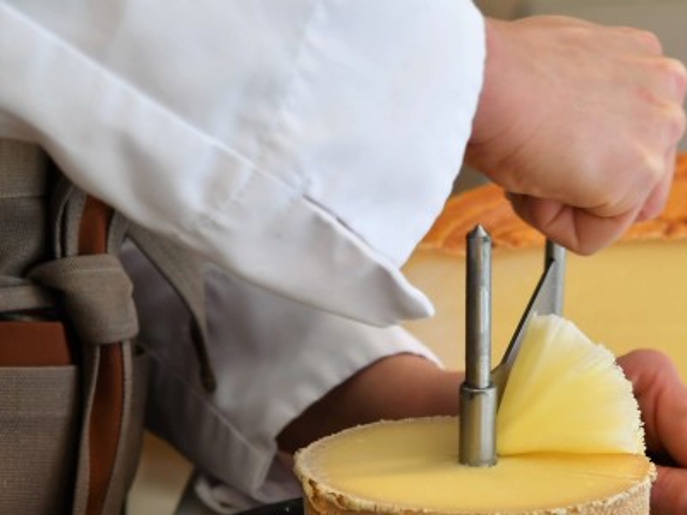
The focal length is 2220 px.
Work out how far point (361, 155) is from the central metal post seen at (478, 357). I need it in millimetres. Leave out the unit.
83
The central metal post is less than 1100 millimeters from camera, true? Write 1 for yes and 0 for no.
1
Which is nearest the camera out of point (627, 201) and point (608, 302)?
point (627, 201)
